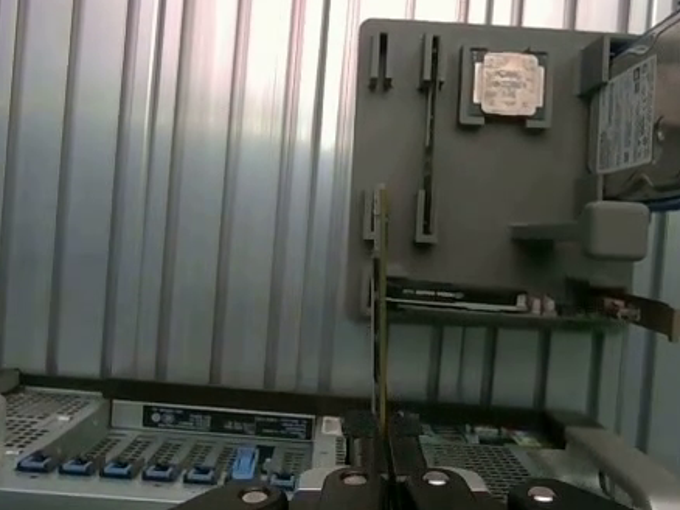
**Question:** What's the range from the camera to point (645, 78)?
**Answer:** 35.2 cm

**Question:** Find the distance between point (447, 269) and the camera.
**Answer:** 43.6 cm

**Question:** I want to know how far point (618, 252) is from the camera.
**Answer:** 30.1 cm

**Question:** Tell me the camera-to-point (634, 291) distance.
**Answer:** 44.8 cm

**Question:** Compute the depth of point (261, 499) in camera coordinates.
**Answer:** 10.1 cm

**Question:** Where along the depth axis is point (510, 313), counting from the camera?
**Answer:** 36.4 cm

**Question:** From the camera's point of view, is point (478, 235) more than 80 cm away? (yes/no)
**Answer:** no

